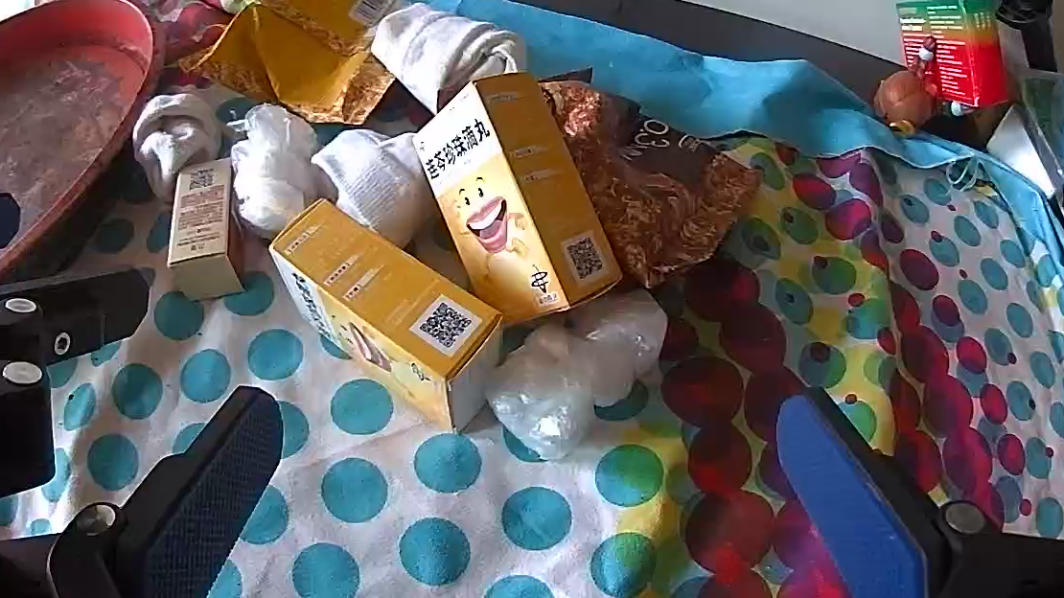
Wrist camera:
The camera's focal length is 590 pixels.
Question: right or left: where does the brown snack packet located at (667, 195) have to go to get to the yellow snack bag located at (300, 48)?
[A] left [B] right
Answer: A

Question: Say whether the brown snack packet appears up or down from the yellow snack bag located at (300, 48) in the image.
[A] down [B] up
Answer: A

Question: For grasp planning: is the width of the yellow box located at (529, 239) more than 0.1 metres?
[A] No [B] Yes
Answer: A

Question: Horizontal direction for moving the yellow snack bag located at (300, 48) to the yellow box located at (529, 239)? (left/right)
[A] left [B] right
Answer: B

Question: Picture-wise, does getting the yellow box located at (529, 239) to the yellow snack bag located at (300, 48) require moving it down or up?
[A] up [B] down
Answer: A

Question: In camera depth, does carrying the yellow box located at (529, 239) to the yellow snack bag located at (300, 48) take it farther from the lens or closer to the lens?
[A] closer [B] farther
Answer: B

